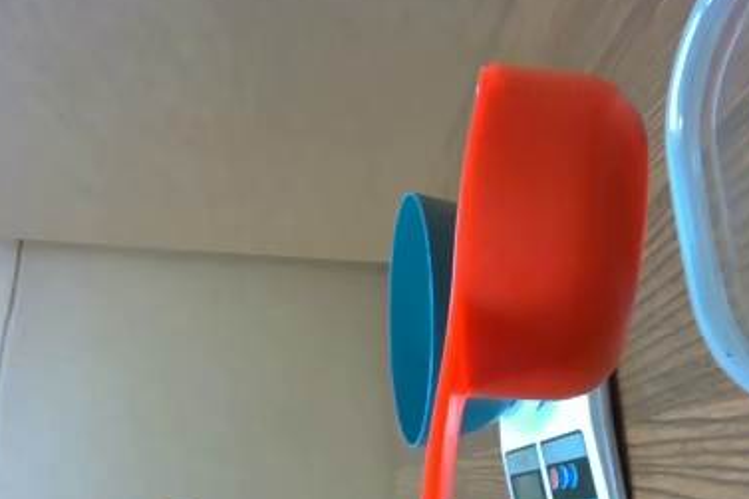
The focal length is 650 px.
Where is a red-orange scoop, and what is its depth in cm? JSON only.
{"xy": [551, 205], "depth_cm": 10.0}
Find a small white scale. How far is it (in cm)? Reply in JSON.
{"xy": [565, 480], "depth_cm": 38.8}
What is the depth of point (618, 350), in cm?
11.2
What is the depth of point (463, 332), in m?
0.102
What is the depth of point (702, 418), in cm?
28.9
